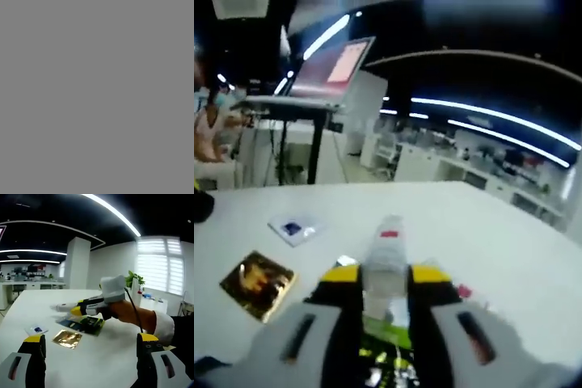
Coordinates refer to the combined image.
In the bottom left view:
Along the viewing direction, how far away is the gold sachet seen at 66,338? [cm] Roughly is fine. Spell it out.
Nineteen centimetres.
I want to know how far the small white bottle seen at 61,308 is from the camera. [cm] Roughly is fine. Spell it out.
Twenty-eight centimetres.
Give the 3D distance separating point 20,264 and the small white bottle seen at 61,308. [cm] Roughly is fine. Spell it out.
Six hundred fifty centimetres.
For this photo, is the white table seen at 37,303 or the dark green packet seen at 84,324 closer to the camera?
The dark green packet.
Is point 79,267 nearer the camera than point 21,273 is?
Yes.
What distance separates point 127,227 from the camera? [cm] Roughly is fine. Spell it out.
Two hundred four centimetres.
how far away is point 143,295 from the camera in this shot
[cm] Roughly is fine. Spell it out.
One hundred thirty-eight centimetres.
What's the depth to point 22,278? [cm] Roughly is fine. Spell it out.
Three hundred fifty-seven centimetres.
